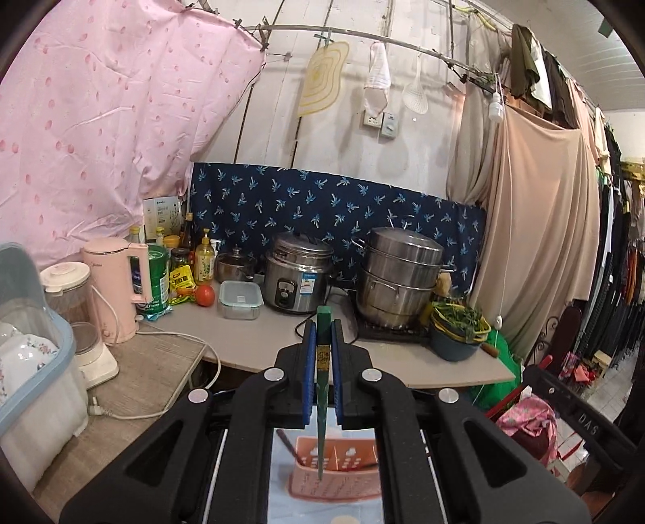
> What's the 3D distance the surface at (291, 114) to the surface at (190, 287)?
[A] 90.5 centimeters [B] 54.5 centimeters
[A]
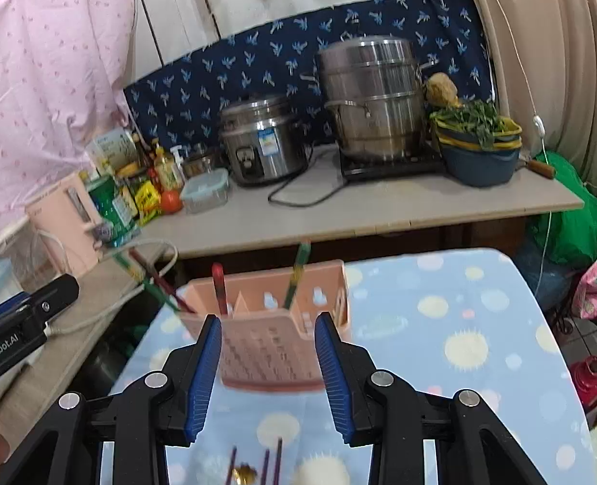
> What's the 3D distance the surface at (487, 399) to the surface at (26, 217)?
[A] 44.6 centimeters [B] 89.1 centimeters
[B]
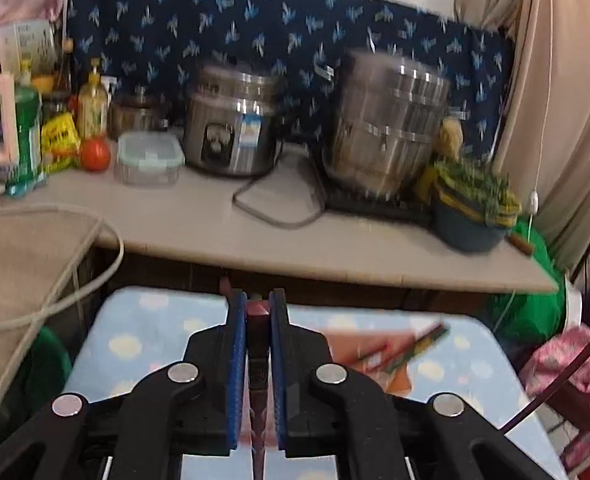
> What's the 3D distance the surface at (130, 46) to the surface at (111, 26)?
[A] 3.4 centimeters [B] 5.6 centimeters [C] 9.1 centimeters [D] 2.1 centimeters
[C]
